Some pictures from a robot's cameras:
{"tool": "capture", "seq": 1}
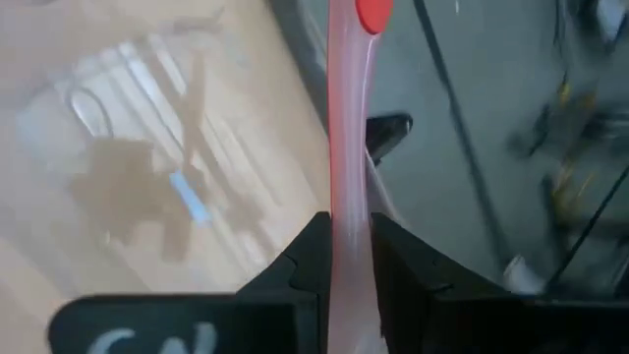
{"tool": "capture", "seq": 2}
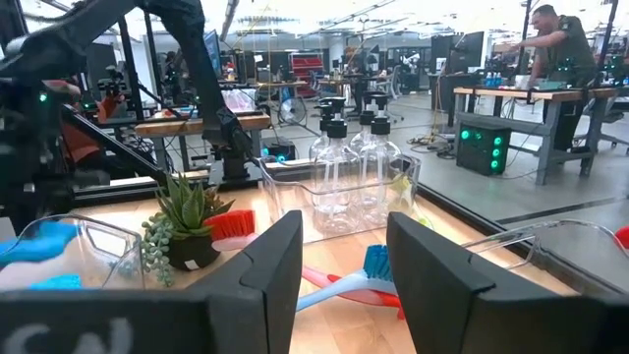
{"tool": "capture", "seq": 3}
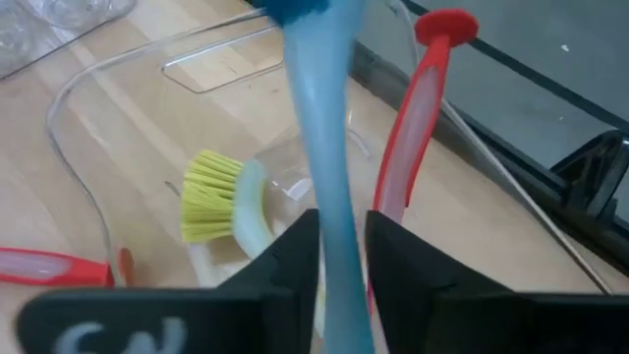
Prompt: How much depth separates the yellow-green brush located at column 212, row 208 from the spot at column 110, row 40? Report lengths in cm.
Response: 12

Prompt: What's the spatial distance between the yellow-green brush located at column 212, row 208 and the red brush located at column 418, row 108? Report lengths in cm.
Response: 13

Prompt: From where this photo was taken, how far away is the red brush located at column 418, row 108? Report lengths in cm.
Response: 14

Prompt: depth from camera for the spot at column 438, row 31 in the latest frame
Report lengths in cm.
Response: 15

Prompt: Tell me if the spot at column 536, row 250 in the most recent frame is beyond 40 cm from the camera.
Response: Nope.

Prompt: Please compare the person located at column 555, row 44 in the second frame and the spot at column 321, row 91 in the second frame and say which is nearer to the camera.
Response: person located at column 555, row 44 in the second frame

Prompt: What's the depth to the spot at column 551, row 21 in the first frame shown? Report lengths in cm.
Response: 203

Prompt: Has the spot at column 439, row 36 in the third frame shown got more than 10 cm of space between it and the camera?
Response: Yep.

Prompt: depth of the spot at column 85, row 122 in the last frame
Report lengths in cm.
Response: 26

